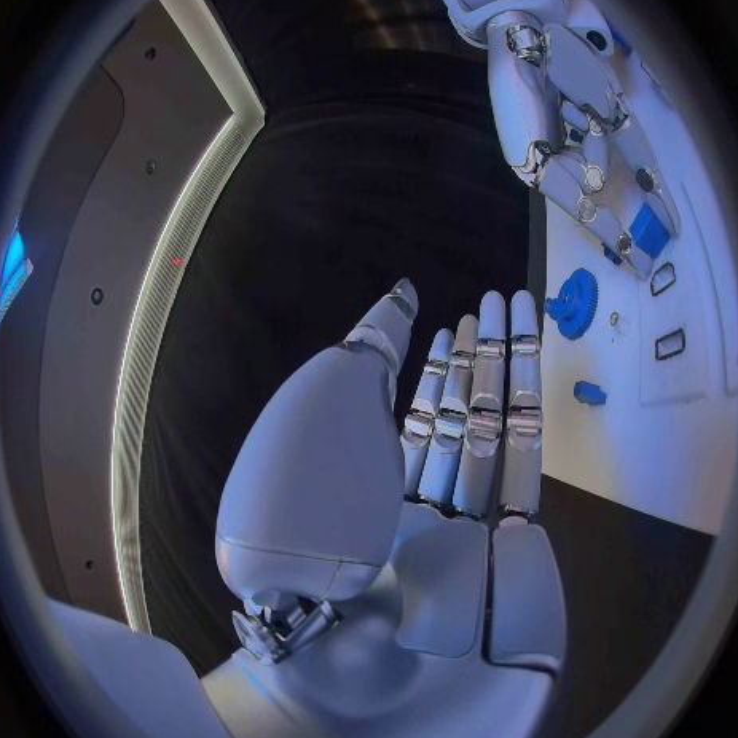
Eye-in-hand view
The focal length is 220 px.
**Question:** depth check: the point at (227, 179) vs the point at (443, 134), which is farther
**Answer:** the point at (227, 179)

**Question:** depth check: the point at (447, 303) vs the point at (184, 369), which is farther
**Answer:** the point at (184, 369)

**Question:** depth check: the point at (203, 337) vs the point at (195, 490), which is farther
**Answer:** the point at (203, 337)

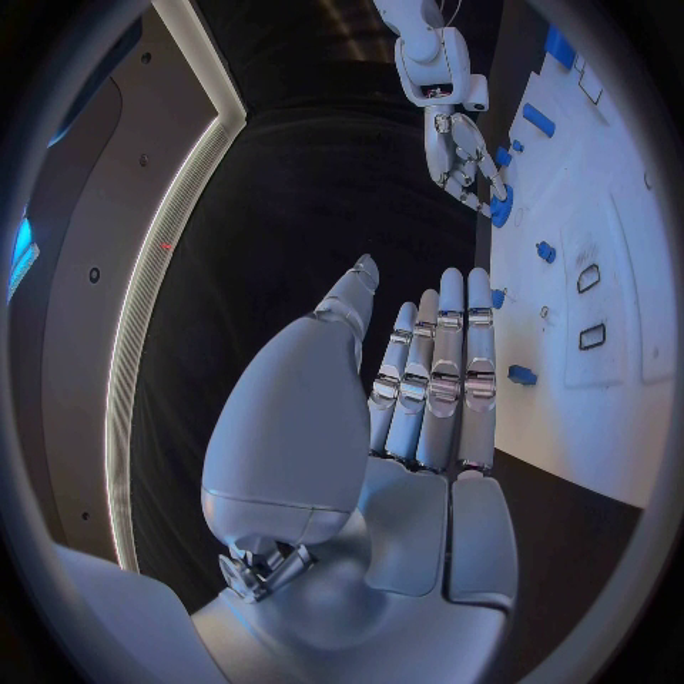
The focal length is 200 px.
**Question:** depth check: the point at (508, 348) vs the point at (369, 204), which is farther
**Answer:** the point at (369, 204)

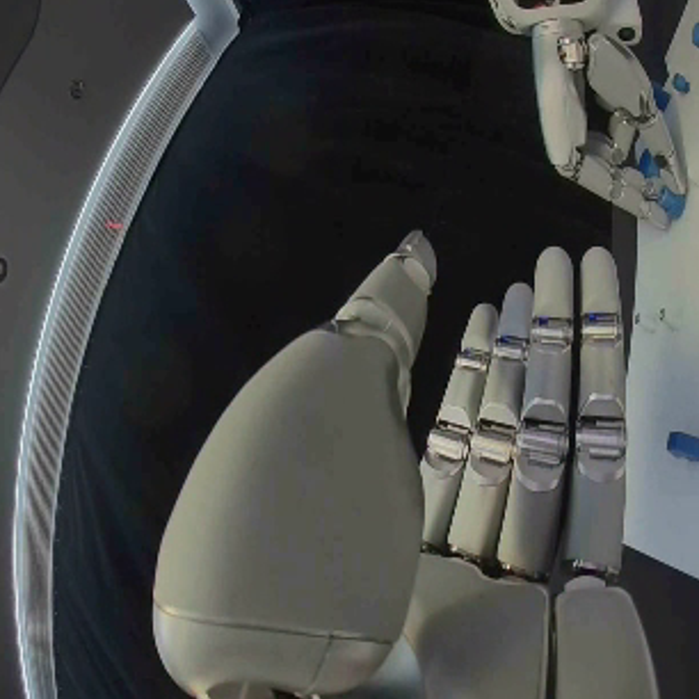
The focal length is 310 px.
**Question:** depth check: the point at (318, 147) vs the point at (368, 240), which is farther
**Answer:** the point at (318, 147)

